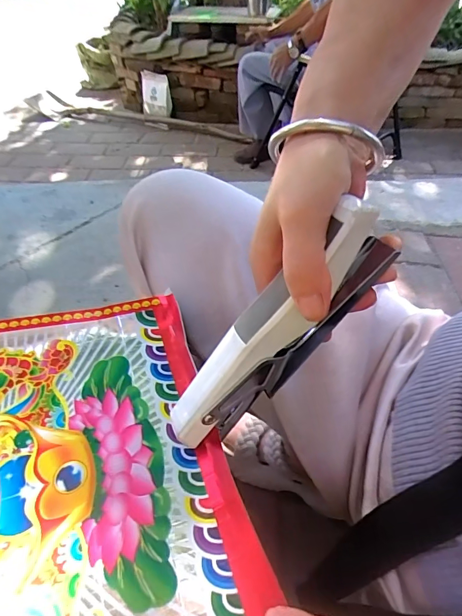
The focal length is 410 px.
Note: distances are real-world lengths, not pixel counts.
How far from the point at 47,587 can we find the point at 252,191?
1209mm

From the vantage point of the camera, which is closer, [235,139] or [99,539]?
[99,539]

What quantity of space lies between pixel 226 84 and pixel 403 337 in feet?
7.020

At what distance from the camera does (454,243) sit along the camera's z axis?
3.731ft

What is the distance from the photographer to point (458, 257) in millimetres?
1093

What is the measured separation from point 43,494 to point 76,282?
567 mm

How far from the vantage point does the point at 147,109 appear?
2.236 metres

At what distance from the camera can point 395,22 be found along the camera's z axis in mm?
243

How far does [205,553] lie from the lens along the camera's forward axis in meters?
0.218

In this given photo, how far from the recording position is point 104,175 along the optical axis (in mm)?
1893

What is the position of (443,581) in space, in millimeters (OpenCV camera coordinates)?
(119, 154, 228)

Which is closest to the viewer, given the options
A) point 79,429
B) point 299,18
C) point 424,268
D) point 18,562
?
point 18,562

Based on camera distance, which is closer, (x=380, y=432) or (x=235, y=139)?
(x=380, y=432)

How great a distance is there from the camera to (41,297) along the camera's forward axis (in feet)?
2.384

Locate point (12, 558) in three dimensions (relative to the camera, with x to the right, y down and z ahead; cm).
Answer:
(-11.6, 13.3, 21.5)

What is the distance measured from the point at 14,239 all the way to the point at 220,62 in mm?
1668

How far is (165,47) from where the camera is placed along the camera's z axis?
2023 millimetres

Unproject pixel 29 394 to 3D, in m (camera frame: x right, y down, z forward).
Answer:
(-0.140, 0.060, 0.283)

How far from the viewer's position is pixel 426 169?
1936mm

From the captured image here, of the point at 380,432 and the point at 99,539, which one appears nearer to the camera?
the point at 99,539

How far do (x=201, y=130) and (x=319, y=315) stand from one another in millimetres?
2222

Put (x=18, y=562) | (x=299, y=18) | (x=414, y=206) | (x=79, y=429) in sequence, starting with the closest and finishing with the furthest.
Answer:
(x=18, y=562)
(x=79, y=429)
(x=414, y=206)
(x=299, y=18)

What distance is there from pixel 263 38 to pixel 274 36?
10.8 cm
